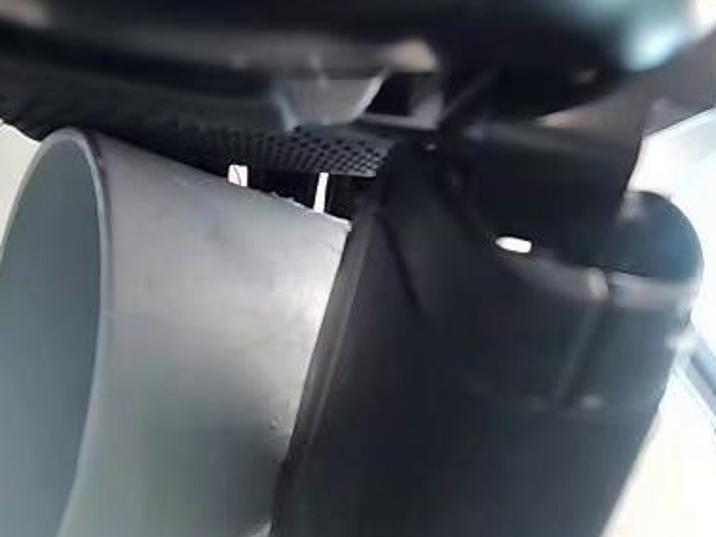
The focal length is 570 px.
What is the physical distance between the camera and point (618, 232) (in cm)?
6.1

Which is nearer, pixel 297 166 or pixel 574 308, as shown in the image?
pixel 574 308

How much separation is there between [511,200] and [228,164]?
0.064 m

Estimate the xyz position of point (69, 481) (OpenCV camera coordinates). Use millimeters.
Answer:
(-65, 48, 122)

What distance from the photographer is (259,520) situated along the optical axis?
85 mm

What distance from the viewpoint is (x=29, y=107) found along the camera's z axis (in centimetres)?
6.3

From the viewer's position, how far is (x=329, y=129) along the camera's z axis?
8.1 cm

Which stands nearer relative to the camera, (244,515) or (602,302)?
(602,302)

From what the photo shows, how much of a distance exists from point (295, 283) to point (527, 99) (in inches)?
1.89

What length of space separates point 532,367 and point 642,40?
1.15 inches

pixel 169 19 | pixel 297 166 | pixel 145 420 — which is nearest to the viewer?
pixel 169 19

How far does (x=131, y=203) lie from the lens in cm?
8.2

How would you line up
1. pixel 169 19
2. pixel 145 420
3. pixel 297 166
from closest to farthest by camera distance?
pixel 169 19 → pixel 145 420 → pixel 297 166

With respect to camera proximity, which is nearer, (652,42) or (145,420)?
(652,42)

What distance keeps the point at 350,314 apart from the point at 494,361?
0.016m

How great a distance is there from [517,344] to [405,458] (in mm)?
17

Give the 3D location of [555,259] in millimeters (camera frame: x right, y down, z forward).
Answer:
(19, -1, 58)

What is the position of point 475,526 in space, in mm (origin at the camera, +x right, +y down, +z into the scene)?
(12, 26, 59)

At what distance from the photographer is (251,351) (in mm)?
84

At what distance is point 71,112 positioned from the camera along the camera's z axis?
0.073m

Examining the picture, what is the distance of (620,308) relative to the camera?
0.177ft

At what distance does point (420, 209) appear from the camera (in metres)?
0.057
